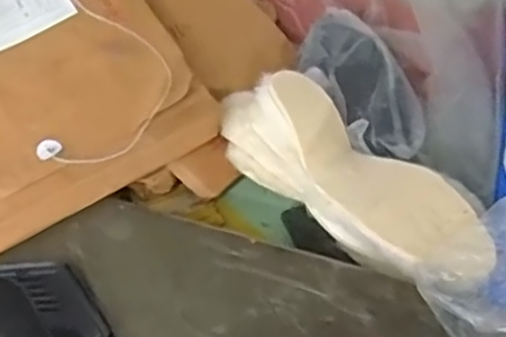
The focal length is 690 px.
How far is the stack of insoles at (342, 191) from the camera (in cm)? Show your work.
Endpoints: (230, 95), (484, 279)
Physical size ≈ 30.9 cm
Apparent size = sqrt((484 - 230)^2 + (279 - 95)^2) = 314 px
Depth = focal length * physical size / apparent size = 690 * 30.9 / 314 = 67.9 cm
